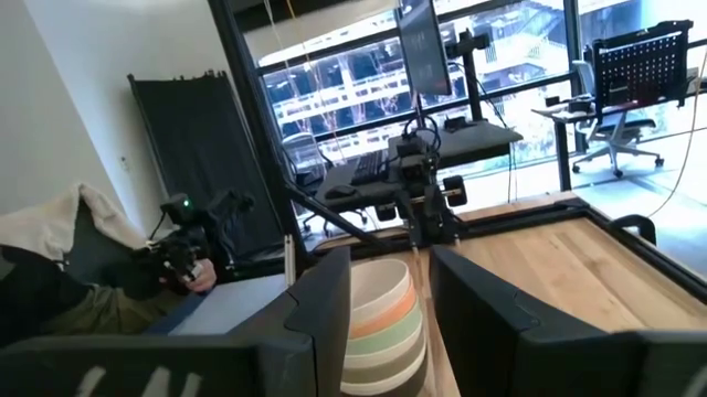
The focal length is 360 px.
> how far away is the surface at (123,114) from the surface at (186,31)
Approximately 116 cm.
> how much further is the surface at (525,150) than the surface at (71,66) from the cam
The surface at (525,150) sits 101 cm further back.
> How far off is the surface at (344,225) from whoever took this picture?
Its depth is about 95 cm.
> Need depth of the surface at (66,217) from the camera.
The camera is 164 cm from the surface at (66,217).
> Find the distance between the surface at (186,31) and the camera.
Somewhere near 353 cm.
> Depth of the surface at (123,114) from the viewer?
The surface at (123,114) sits about 293 cm away.
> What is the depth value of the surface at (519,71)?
Close to 367 cm.
